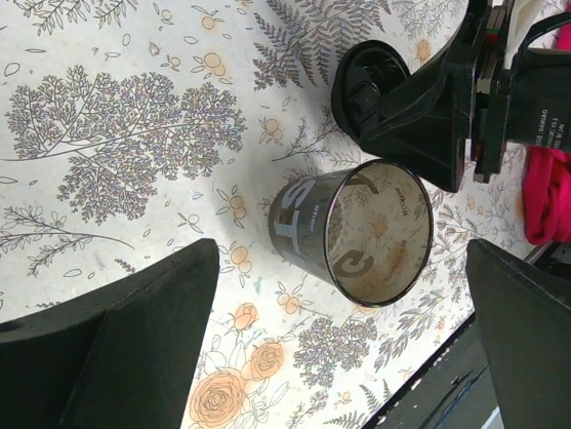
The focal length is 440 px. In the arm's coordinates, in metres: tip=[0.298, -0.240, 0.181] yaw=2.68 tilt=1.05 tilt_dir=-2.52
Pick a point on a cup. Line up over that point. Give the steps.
Cup: at (350, 224)
Spot straight below the gripper: (177, 217)
Offset right in the image ~ 0.117 m
Offset up in the image ~ -0.009 m
Image right, in the arm's axes = (cos(yaw), sin(yaw)) = (cos(2.68), sin(2.68)) = (-0.895, 0.445)
Image up, in the arm's axes = (-sin(yaw), cos(yaw)) = (-0.445, -0.895)
Move = offset right * image right + offset up * image up = 0.117 * (-0.895, 0.445) + (-0.009) * (-0.445, -0.895) = (-0.101, 0.060) m
Target = tip + move = (0.298, -0.240) + (-0.101, 0.060) = (0.197, -0.180) m
Length of the move = sqrt((-0.101)**2 + 0.060**2) = 0.117 m
Lined up before the move (within 0.02 m)? 0.117 >= 0.02, so no
